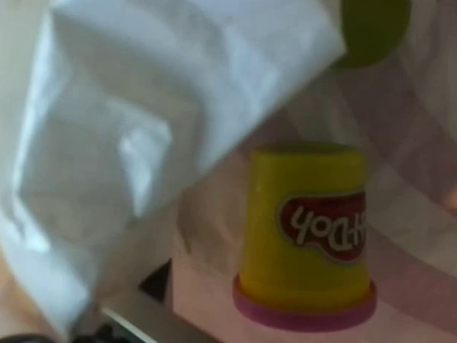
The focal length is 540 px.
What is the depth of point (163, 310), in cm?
12.0
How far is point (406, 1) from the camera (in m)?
0.173
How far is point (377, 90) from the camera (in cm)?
18.7
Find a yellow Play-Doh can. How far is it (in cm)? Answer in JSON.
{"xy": [305, 291], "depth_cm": 17.1}
